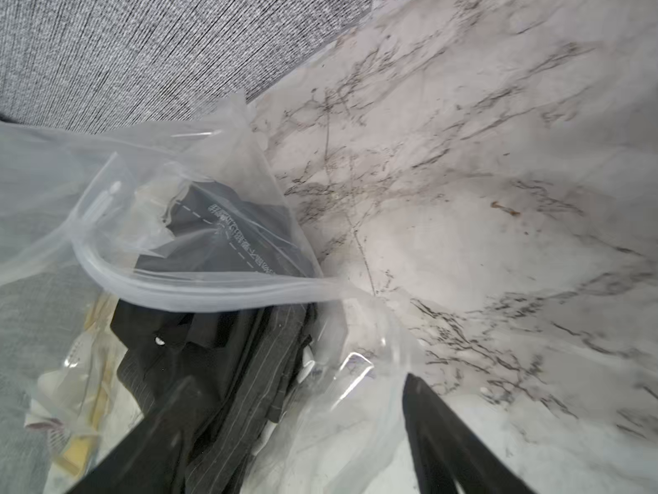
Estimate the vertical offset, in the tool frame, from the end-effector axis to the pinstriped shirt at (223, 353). 4.2 inches down
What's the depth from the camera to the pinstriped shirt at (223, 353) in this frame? 9.6 inches
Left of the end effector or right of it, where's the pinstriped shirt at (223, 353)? left
